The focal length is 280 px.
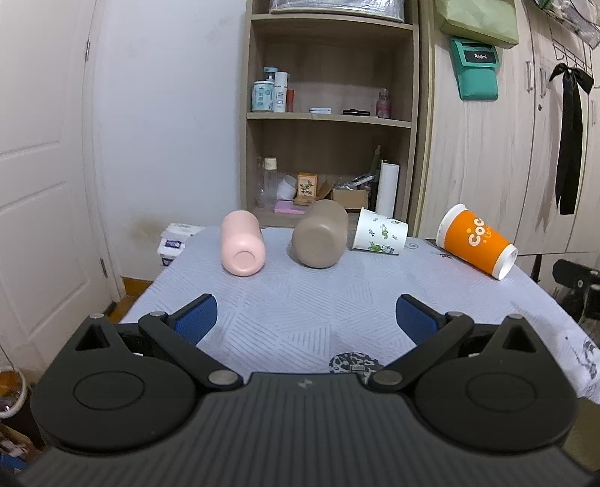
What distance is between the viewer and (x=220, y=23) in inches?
35.22

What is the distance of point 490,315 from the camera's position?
28.6 centimetres

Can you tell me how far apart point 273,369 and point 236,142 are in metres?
1.021

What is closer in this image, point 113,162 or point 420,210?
point 420,210

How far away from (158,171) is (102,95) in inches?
20.59

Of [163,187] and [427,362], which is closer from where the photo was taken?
[427,362]

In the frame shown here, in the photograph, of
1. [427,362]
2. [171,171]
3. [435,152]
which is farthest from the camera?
[171,171]

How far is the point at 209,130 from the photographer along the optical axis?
1.068 metres

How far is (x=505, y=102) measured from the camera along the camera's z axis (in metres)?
0.588

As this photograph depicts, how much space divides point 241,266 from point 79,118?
1.226 metres

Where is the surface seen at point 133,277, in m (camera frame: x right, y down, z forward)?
(-0.949, 0.257, 1.341)

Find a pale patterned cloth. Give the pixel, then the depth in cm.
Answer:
[300, 299], 32.0 cm

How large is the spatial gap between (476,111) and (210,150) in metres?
0.996

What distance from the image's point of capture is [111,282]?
1.259 meters

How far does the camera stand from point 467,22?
448 mm

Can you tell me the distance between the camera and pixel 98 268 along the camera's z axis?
1.164 meters

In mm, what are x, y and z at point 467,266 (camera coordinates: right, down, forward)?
(274, 58, 409)

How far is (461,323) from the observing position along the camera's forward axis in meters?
0.083
